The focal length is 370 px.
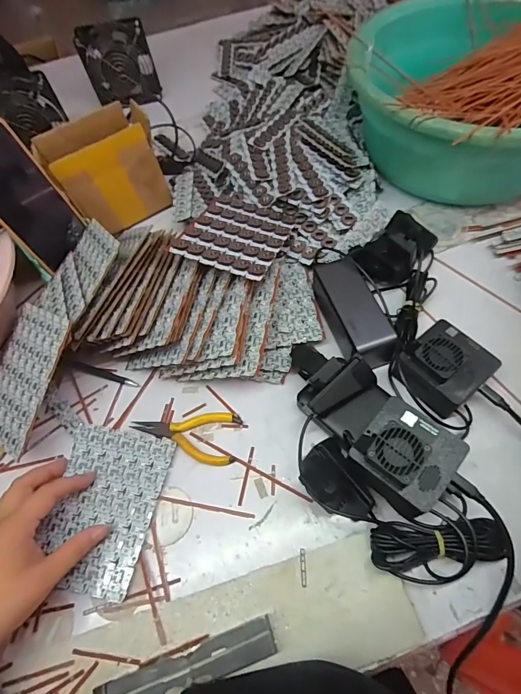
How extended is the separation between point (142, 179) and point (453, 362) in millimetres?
478

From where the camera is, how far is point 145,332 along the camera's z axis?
414 millimetres

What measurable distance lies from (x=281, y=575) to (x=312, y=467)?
0.108 m

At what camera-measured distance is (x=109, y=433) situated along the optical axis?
41.0cm

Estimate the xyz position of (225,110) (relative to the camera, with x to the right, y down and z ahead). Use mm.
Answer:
(-64, -438, 708)

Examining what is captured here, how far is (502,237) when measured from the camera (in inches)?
19.07

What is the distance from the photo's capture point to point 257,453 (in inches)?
15.23

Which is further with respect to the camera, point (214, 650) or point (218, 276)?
point (218, 276)

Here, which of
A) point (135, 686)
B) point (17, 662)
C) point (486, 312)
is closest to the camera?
point (135, 686)

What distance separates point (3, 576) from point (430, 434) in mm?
363

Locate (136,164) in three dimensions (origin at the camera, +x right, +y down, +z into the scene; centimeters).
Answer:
(-17.1, -25.1, 52.7)

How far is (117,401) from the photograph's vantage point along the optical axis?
1.445ft

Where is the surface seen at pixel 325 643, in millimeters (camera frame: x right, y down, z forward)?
(53, 241, 288)

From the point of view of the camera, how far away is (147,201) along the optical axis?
570 mm

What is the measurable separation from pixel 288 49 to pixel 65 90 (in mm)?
601

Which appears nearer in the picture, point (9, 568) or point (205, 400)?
point (9, 568)

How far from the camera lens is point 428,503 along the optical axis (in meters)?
0.279

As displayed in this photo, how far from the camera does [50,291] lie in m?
0.442

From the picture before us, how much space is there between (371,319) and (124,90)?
2.327 feet

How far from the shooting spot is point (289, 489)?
0.365 meters

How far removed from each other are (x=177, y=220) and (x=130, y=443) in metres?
0.328

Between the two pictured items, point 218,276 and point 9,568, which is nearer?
point 9,568

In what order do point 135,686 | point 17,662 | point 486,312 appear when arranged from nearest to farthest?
point 135,686 → point 17,662 → point 486,312
